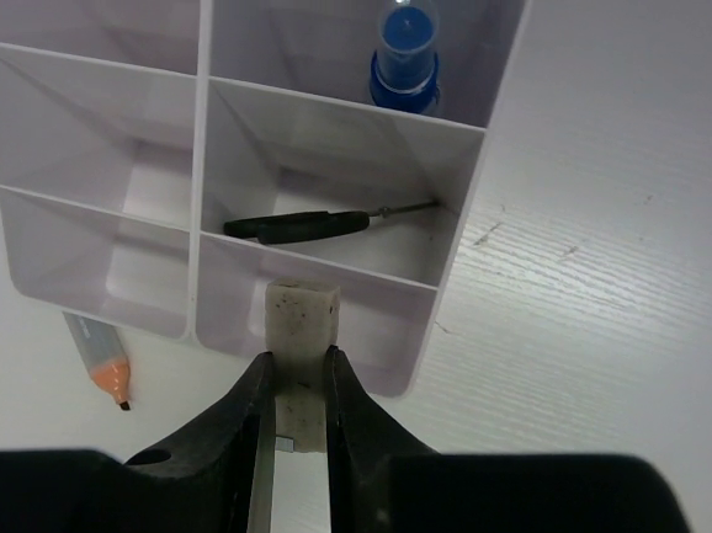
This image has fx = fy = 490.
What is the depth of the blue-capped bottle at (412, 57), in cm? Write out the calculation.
Physical size ≈ 2.0 cm
Opposite edges: (372, 57), (437, 57)
Size in pixels = 437 - 372 = 65 px
Depth = focal length · physical size / size in pixels = 490 · 2.0 / 65 = 15.1 cm
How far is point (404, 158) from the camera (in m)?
0.195
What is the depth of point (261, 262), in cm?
26.9
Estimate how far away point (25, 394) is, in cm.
30.0
